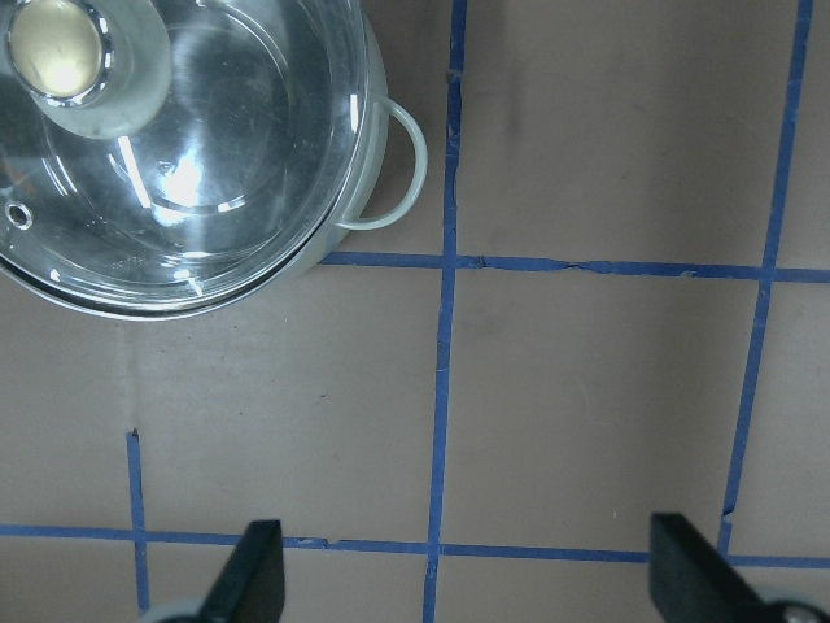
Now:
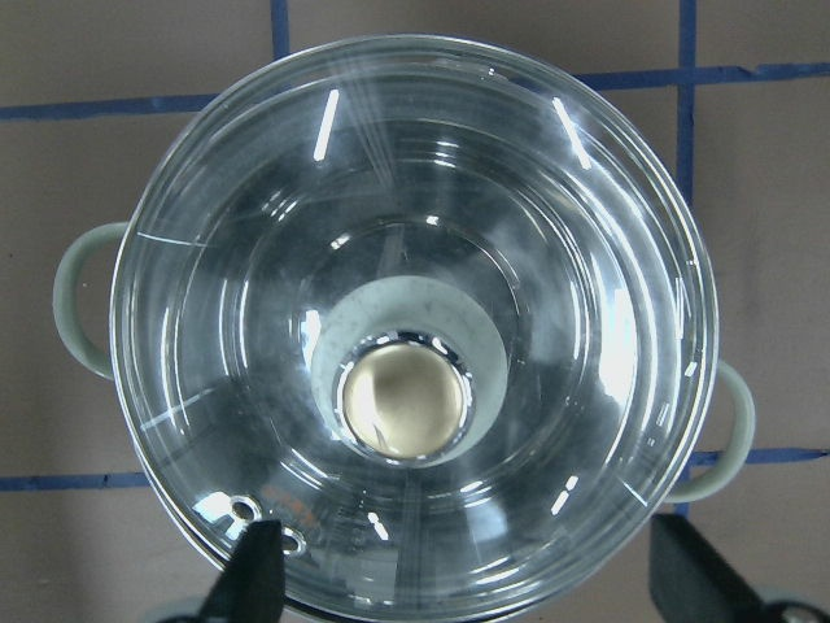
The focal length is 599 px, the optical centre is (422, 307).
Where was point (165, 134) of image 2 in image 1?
out of view
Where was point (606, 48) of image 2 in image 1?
out of view
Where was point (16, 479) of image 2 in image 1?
out of view
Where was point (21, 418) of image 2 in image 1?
out of view
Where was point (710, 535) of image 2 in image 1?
[469, 331]
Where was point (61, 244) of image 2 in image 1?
out of view
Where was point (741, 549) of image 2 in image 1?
[496, 346]
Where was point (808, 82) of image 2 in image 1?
out of view
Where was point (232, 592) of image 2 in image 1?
on the gripper
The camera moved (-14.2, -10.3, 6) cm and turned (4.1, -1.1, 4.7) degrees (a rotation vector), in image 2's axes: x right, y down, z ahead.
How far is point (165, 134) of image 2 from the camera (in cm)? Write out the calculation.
Match in image 1: out of view, so can't triangulate
Depth by eye ~ 36.6 cm
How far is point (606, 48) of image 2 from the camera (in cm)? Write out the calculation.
Match in image 1: out of view, so can't triangulate
Depth by eye ~ 35.3 cm
